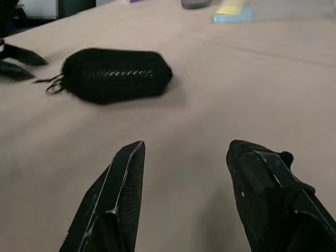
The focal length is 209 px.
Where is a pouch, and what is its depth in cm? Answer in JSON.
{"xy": [116, 73], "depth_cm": 22.5}
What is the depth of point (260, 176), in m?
0.067
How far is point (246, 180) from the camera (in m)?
0.073
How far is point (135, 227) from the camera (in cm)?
7.2
